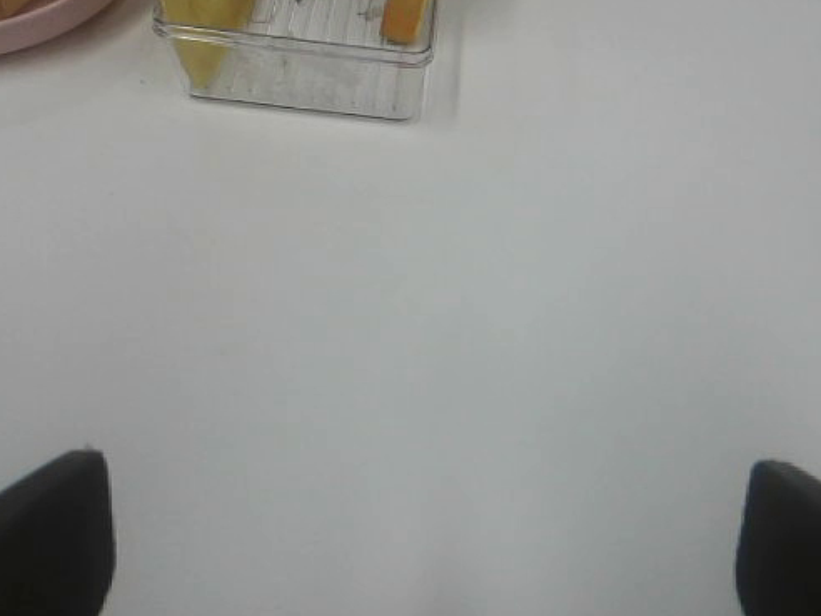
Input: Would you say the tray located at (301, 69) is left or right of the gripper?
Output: Left, no doubt.
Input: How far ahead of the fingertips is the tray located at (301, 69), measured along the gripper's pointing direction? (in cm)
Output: Approx. 31 centimetres.
